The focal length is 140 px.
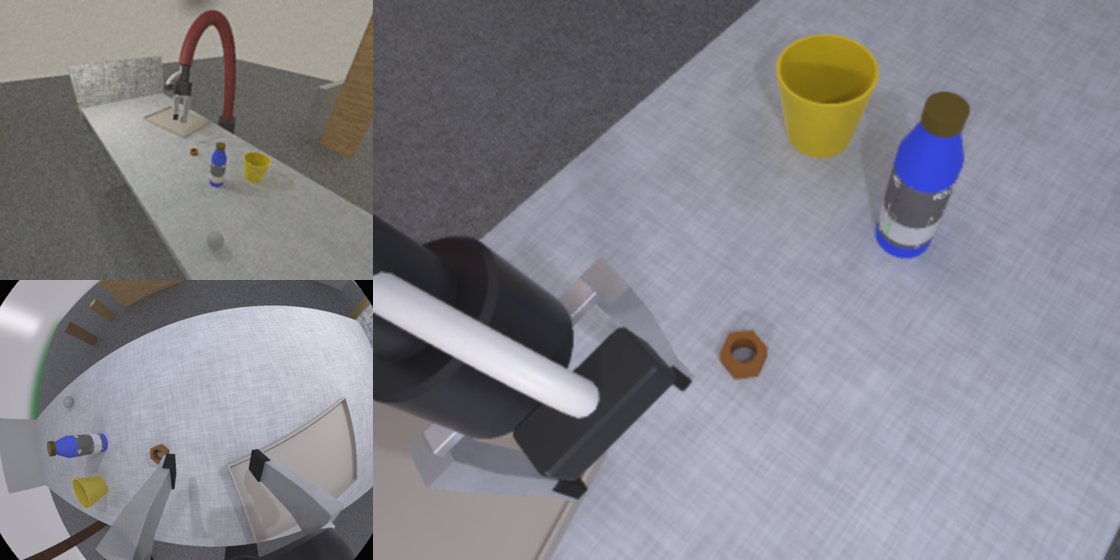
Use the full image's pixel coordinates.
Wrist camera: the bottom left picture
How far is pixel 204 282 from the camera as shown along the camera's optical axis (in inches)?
36.33

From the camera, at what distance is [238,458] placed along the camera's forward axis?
0.213 meters

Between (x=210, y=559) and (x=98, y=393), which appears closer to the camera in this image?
(x=98, y=393)

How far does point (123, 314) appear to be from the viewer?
1214mm

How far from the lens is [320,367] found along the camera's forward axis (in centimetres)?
16.3

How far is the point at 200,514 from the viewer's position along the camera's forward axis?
22.7 cm

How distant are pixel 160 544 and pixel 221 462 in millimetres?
1496

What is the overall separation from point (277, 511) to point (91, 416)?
506 mm

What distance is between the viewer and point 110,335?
1244 mm

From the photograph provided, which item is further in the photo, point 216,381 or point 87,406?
point 87,406

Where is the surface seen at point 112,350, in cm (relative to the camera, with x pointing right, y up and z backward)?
(-81.9, 76.2, -120.5)

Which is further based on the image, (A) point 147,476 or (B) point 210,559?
(B) point 210,559

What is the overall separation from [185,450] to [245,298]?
1418 millimetres

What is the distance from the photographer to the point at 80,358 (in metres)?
1.431

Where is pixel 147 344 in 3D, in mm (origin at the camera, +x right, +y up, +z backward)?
(-91, 175, -273)

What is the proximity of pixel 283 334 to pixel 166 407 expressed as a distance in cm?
28.8

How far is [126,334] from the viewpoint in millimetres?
1159
